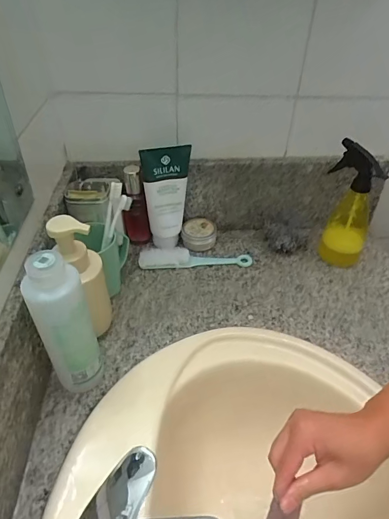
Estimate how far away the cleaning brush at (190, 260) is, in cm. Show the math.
Opposite edges: (138, 258), (251, 256)
Real size parallel to the image plane ≈ 20.7 cm
Size in the image = sqrt((251 - 138)^2 + (258 - 256)^2) = 113 px
Focal length ≈ 380 px
Distance from the camera = focal length * real size / size in the image = 380 * 20.7 / 113 = 69.6 cm
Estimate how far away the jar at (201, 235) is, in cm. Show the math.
Opposite edges: (180, 235), (216, 235)
Real size parallel to the image plane ≈ 6.9 cm
Size in the image = 216 - 180 = 36 px
Distance from the camera = focal length * real size / size in the image = 380 * 6.9 / 36 = 72.8 cm
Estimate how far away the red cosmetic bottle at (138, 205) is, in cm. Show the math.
Opposite edges: (127, 165), (141, 244)
Real size parallel to the image plane ≈ 14.6 cm
Size in the image = sqrt((141 - 127)^2 + (244 - 165)^2) = 80 px
Distance from the camera = focal length * real size / size in the image = 380 * 14.6 / 80 = 69.3 cm
